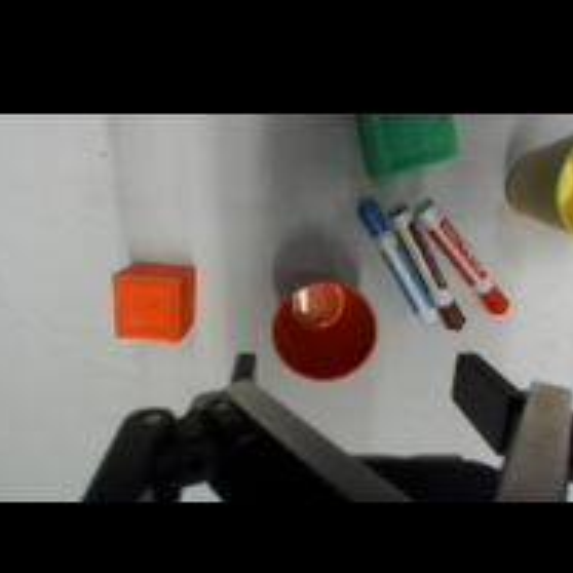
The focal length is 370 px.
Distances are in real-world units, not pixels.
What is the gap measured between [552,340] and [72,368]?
0.477 meters

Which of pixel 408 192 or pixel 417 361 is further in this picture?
pixel 417 361

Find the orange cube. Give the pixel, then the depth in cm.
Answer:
[152, 300], 30.4 cm

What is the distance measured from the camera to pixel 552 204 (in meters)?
0.259

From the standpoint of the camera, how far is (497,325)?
35.8cm

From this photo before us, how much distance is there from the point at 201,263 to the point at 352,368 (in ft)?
0.546

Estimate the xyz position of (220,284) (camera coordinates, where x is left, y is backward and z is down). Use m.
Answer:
(0.063, -0.352, -0.001)

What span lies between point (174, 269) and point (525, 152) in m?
0.316

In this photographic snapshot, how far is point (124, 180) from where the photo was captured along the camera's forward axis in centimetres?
33.2

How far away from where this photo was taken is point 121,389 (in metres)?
0.377

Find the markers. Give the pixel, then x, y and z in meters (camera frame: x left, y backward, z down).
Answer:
[432,263], at (-0.128, -0.330, -0.020)

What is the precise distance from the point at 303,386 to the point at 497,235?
229 millimetres

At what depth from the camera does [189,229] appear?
1.118 ft

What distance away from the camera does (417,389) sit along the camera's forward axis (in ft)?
1.228

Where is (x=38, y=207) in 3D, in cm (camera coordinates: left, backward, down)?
(22.2, -33.7, -7.0)

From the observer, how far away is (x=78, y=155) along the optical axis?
0.328m

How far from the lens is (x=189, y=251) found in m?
0.345

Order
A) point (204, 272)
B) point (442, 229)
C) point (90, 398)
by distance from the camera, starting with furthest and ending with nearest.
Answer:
1. point (90, 398)
2. point (204, 272)
3. point (442, 229)

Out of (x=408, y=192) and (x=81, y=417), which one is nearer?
(x=408, y=192)

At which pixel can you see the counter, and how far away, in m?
(29, 226), 0.341 m
